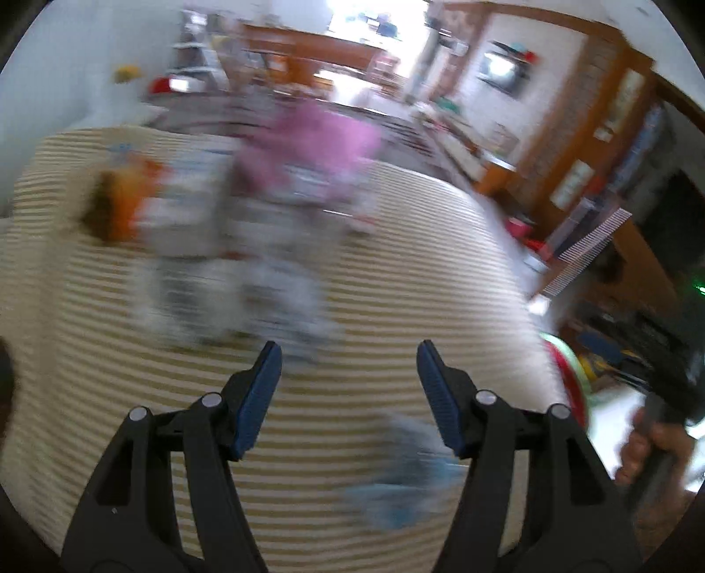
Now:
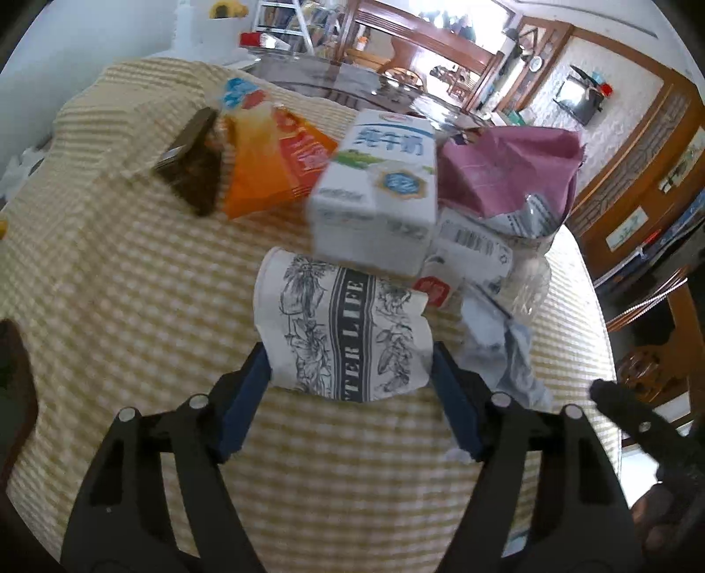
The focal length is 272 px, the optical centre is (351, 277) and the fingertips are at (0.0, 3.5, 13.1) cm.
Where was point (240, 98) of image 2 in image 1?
[123, 158]
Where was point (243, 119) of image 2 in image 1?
[123, 173]
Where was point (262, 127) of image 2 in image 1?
[134, 176]
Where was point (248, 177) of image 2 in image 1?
[125, 213]
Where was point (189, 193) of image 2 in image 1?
[97, 231]
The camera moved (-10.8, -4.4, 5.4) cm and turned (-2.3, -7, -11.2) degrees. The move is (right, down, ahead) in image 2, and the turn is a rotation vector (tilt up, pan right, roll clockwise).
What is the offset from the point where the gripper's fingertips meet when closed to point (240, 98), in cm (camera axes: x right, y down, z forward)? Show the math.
Match in image 1: (123, 158)
Lens distortion: too large to triangulate
Depth ≈ 16.2 cm
Right of the camera ≈ -8.5 cm
Down from the camera ≈ -13.6 cm
Offset = (right, down, depth) − fingertips = (-8.5, -13.6, 16.2) − (0.0, 3.5, 13.1) = (-8.5, -17.1, 3.1) cm
If I closed now, would that point be between the fingertips? no
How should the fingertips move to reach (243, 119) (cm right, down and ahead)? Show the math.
Match in image 1: (123, 173)
Lens distortion: too large to triangulate
Depth ≈ 15.4 cm
Right of the camera ≈ -7.5 cm
Down from the camera ≈ -10.9 cm
Offset = (right, down, depth) − fingertips = (-7.5, -10.9, 15.4) − (0.0, 3.5, 13.1) = (-7.5, -14.4, 2.3) cm
If I closed now, would that point be between the fingertips? no
